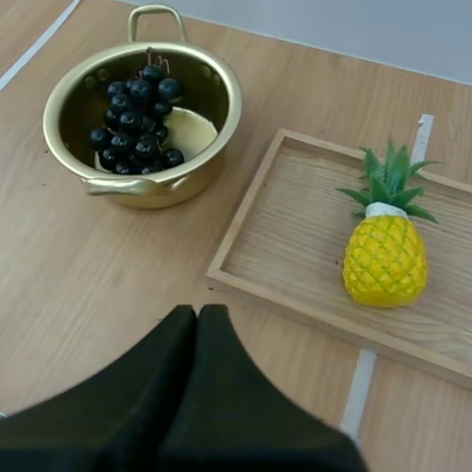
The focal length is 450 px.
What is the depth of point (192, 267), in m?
0.372
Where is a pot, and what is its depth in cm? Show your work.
Position in the image: (204, 120)
Edges: (90, 57), (207, 183)
Size in pixels = sqrt((207 - 90)^2 + (183 - 57)^2) = 172 px
Actual size: about 16.0 cm
Depth = focal length * actual size / size in pixels = 450 * 16.0 / 172 = 41.9 cm
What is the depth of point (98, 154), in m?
0.383
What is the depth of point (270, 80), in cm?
48.6
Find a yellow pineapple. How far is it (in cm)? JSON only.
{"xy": [385, 252], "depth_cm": 30.4}
